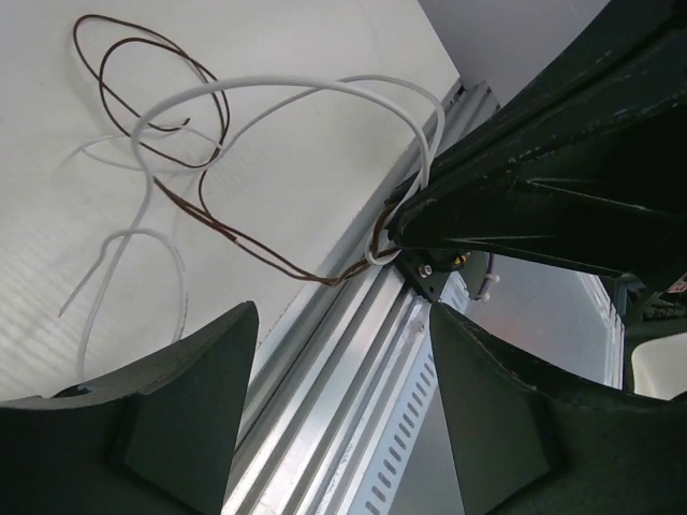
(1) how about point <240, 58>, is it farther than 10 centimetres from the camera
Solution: Yes
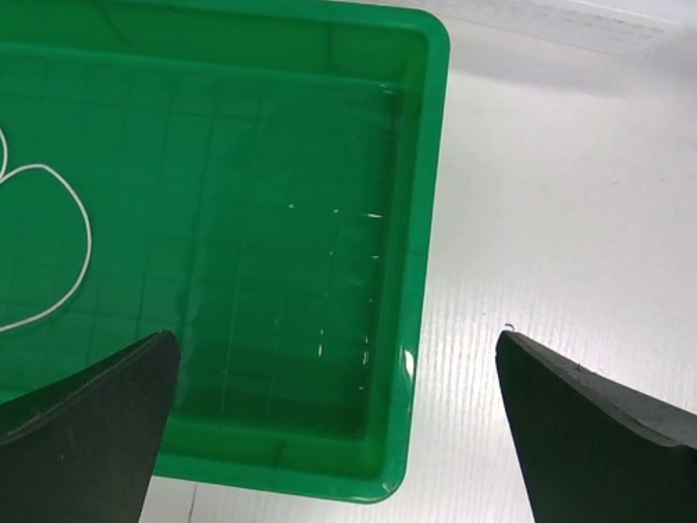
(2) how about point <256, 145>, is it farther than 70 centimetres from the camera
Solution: No
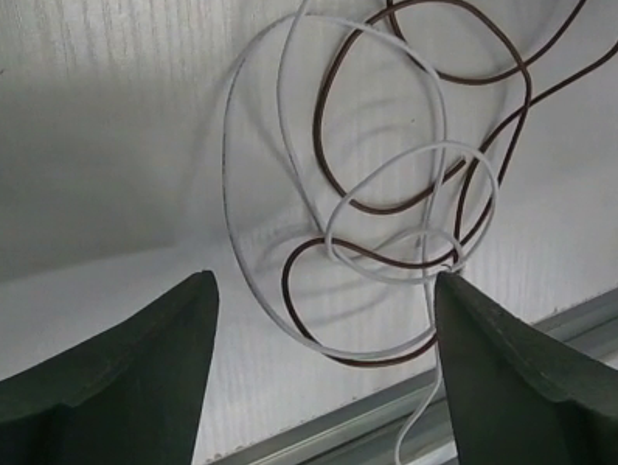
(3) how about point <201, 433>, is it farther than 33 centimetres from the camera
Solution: No
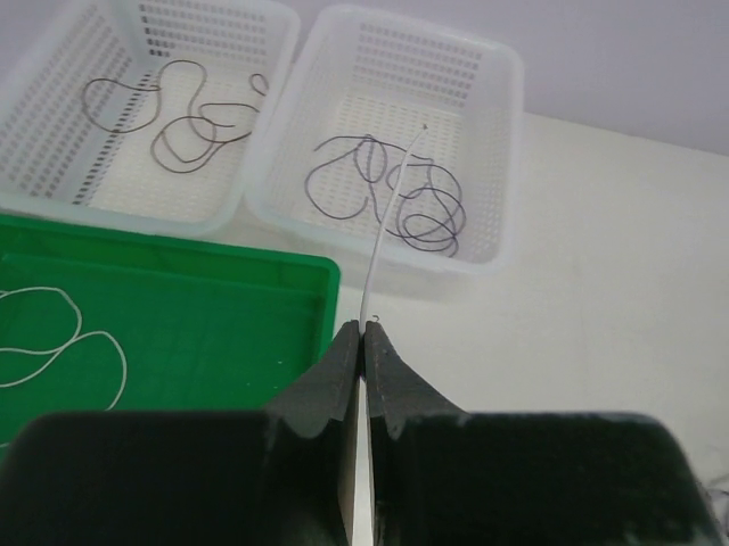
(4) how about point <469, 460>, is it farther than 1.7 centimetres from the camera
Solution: Yes
